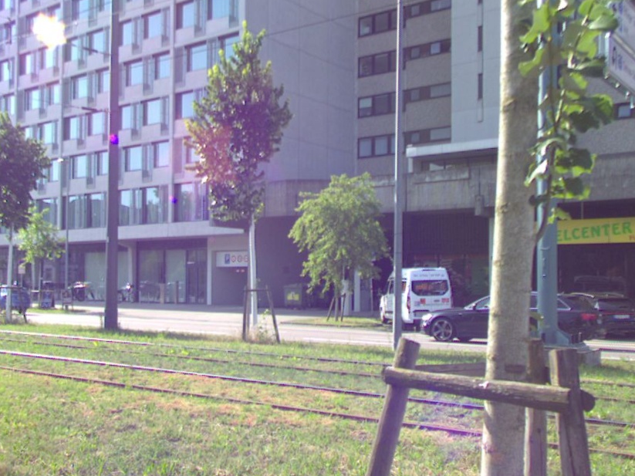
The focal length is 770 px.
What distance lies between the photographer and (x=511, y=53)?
2536 mm

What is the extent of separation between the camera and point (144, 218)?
4968 centimetres

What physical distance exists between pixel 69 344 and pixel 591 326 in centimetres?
1284

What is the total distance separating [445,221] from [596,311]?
23558 millimetres

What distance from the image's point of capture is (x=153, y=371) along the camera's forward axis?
11.3 m

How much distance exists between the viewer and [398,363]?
13.1 m

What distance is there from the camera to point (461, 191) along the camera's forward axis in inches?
1406

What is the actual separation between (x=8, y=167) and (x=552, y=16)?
23.0 metres

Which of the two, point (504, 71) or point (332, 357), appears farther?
point (332, 357)

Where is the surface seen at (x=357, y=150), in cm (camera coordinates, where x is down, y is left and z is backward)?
(-594, -268, -5434)

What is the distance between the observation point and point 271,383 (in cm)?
1011

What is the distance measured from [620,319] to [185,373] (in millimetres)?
12659

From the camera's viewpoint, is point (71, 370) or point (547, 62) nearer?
point (547, 62)

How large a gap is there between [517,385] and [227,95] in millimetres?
9607

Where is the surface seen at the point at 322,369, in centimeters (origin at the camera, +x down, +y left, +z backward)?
(200, -7, -1211)

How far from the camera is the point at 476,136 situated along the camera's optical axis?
46764 mm

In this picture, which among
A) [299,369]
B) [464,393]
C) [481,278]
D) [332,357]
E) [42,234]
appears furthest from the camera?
[42,234]

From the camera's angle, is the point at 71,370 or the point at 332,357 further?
the point at 332,357

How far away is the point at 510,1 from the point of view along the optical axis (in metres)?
2.53

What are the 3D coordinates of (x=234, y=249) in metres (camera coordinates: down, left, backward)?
(0.71, 5.26, -47.71)

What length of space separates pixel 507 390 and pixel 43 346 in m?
9.57

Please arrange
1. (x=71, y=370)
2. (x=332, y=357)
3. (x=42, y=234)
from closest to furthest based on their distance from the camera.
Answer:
(x=71, y=370) → (x=332, y=357) → (x=42, y=234)

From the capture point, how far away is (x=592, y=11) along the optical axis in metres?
2.55
